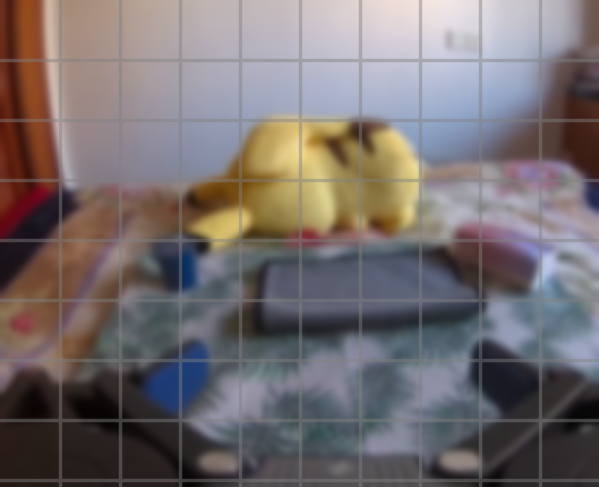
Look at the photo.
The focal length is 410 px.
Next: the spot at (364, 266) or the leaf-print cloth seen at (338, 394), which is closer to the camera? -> the leaf-print cloth seen at (338, 394)
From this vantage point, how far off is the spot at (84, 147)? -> 1690 millimeters
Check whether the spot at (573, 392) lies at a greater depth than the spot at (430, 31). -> nope
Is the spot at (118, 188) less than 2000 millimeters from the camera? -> yep
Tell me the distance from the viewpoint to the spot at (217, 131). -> 1684 millimeters
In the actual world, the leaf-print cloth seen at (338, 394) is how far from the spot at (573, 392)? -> 328 millimeters
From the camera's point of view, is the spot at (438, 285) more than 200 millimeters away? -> yep
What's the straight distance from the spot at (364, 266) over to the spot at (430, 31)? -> 1357 millimeters
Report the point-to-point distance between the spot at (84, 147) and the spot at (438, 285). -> 1754 millimeters
